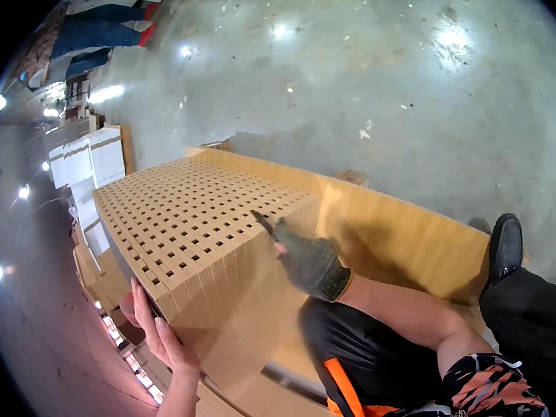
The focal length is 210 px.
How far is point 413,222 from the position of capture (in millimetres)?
381

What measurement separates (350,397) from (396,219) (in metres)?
0.37

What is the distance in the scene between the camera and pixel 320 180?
1.582 ft

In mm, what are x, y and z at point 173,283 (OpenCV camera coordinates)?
(-126, 85, 220)

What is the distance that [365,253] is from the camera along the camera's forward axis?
48.2 cm

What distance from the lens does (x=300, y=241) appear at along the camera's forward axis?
0.30 meters

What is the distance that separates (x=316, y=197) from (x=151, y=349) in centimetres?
44.2

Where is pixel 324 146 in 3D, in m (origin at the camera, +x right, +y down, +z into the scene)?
(0.131, -0.182, 0.589)

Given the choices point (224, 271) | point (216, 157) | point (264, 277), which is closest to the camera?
point (224, 271)

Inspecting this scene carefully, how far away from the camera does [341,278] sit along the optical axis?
11.63 inches

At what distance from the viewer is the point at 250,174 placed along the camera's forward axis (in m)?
0.57

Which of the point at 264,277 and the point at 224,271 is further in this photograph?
the point at 264,277

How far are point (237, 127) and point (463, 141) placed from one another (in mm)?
752

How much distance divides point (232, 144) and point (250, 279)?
59.8cm

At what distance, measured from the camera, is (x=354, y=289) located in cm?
28.3

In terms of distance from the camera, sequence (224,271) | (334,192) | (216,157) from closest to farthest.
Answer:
(224,271)
(334,192)
(216,157)

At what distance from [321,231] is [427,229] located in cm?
26.4

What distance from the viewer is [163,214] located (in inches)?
14.08

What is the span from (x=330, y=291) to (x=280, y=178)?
1.114ft

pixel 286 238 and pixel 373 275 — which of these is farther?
pixel 373 275

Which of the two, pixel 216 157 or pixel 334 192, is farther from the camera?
pixel 216 157

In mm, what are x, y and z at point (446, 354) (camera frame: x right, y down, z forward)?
(213, 188, 159)

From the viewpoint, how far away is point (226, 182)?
0.51 meters
